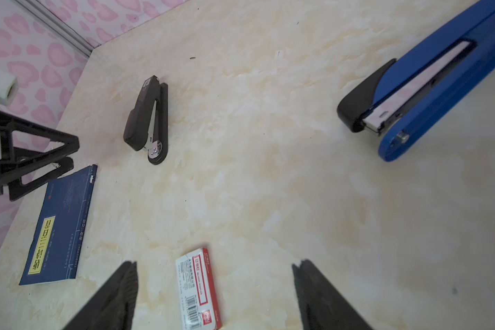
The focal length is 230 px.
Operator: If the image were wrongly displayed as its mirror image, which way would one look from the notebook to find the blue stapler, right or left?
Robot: left
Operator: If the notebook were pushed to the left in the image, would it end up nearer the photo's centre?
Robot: no
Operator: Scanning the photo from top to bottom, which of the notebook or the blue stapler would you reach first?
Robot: the blue stapler
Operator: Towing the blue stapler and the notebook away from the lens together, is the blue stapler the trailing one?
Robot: yes
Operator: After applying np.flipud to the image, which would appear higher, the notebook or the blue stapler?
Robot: the notebook
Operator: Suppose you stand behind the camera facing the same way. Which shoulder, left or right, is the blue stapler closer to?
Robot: right
